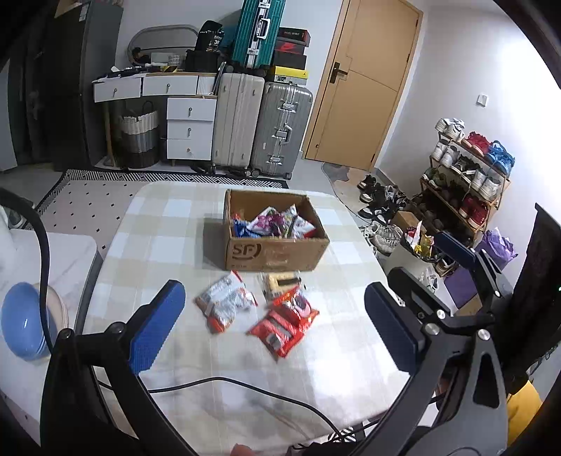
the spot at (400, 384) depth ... 0.3 metres
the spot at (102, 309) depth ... 0.3 metres
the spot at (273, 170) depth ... 1.9 metres
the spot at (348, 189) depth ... 2.2 metres
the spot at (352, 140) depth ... 2.5 metres
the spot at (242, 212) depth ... 0.6 metres
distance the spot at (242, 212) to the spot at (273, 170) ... 1.3 metres
